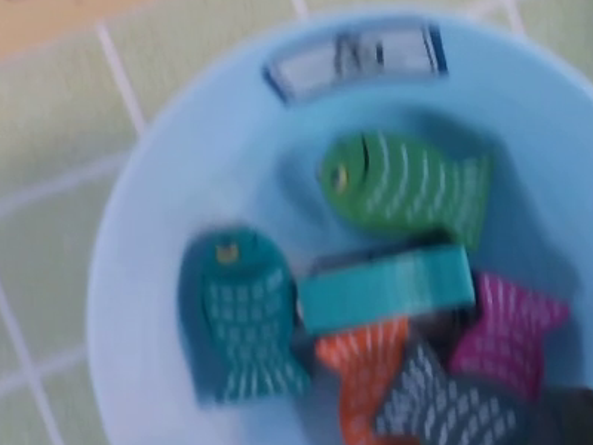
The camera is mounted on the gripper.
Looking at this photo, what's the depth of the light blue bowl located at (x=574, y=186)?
7.7 inches
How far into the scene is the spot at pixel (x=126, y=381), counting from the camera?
7.5 inches
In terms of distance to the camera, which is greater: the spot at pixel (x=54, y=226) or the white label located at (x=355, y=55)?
the spot at pixel (x=54, y=226)
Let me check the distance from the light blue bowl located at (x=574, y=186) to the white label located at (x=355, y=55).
2.2 inches
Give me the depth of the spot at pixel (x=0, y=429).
9.1 inches
